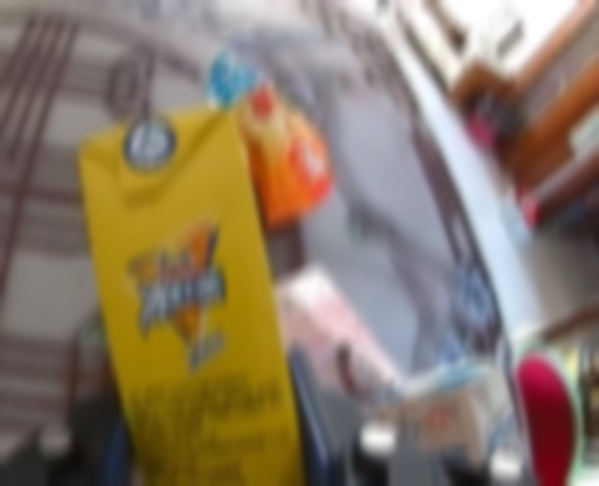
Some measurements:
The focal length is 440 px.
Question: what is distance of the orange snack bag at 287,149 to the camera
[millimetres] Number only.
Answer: 307

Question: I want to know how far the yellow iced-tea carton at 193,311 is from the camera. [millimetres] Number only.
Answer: 83

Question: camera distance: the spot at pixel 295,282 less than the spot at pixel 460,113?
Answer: Yes

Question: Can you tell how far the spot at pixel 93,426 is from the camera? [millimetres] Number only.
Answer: 75

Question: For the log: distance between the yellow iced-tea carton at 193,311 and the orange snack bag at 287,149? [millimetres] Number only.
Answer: 238

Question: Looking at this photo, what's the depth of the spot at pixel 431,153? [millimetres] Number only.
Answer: 498

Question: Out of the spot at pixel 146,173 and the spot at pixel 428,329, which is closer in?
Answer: spot at pixel 146,173

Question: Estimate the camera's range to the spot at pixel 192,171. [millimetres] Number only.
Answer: 87

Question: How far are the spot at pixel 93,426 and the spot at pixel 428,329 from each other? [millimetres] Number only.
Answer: 311

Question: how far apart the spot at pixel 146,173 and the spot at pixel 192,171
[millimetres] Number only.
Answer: 10

